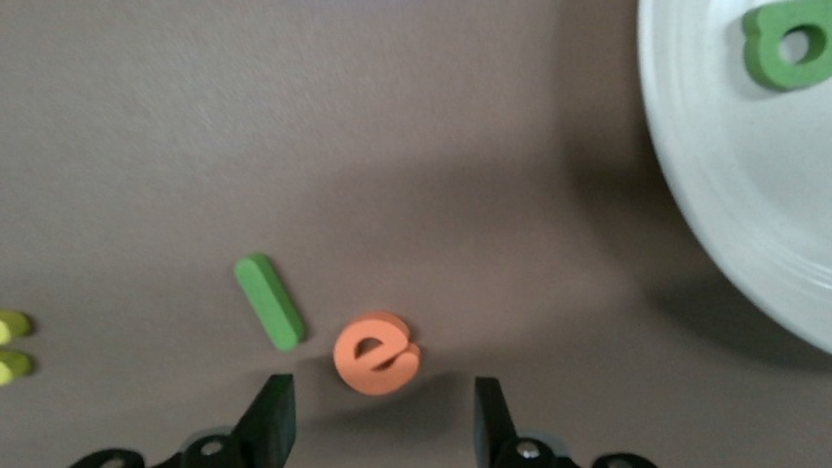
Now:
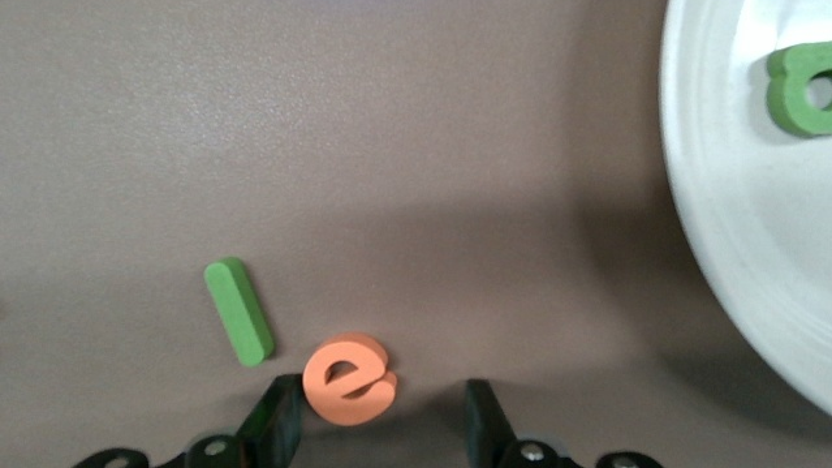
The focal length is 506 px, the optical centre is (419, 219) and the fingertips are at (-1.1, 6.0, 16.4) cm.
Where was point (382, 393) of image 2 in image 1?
[407, 363]
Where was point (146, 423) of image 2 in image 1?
[196, 409]
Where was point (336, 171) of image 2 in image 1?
[344, 165]
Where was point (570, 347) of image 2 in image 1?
[573, 302]
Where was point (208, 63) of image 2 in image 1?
[214, 73]
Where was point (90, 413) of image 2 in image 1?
[144, 405]
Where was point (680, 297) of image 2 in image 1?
[668, 239]
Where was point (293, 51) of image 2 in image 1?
[292, 55]
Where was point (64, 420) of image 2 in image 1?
[122, 412]
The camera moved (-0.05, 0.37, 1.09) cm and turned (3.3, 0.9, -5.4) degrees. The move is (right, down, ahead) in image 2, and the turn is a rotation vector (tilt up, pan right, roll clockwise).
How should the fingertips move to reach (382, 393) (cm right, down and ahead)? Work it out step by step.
Same point in image 1: (407, 363)
Lens distortion: small
Without the rotation = (407, 363) rotated by (-3.3, -0.9, 5.4) degrees = (384, 393)
Disparity in x = 384 - 382 = 2 px, too small to triangulate
Estimated depth ≈ 14.7 cm
Right of the camera = (x - centre x) × depth / focal length = (382 - 419) × 14.7 / 506 = -1.1 cm
Down from the camera = (y - centre y) × depth / focal length = (393 - 219) × 14.7 / 506 = 5.1 cm
Offset = (right, down, depth) - fingertips = (-1.1, 5.1, 14.7) - (-1.1, 6.0, 16.4) = (0.0, -0.9, -1.7) cm
Is that point where the fingertips would close? maybe
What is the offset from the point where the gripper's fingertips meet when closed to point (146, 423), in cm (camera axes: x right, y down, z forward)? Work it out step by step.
Same point in image 1: (196, 409)
Lens distortion: small
Without the rotation = (196, 409) rotated by (-3.3, -0.9, 5.4) degrees = (162, 421)
Disparity in x = 162 - 146 = 16 px
Pixels from centre = 162 - 419 = -257 px
Depth = (focal length × move right - pixels from centre × move ahead) / disparity = (506 × (-0.05) - (-257) × 1.09) / 16 = (-25.3 - (-280.13)) / 16 = 254.83 / 16 = 15.9 cm
Right of the camera ≈ -8.7 cm
Down from the camera ≈ 6.5 cm
Offset = (right, down, depth) - fingertips = (-8.7, 6.5, 15.9) - (-1.1, 6.0, 16.4) = (-7.6, 0.5, -0.5) cm
Is that point where the fingertips would close? no
